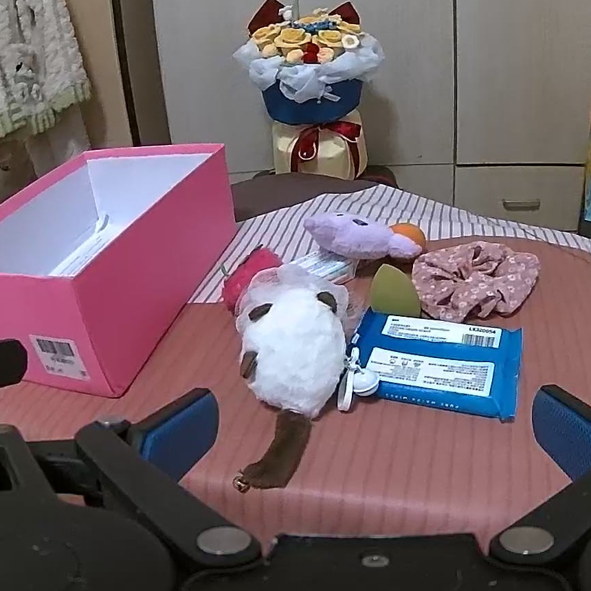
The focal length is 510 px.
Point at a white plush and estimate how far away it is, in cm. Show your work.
Position in the image: (296, 339)
Endpoints: (293, 286), (293, 411)
Size in pixels = 411 - 286 = 125 px
True size ~ 8.4 cm
Depth = focal length * true size / size in pixels = 510 * 8.4 / 125 = 34.3 cm
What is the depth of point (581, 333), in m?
0.42
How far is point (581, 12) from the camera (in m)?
1.03
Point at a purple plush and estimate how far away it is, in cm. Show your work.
Position in the image: (353, 236)
Endpoints: (305, 220), (414, 257)
Size in pixels = sqrt((414 - 305)**2 + (257 - 220)**2) = 115 px
True size ~ 10.9 cm
Depth = focal length * true size / size in pixels = 510 * 10.9 / 115 = 48.3 cm
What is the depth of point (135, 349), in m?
0.38
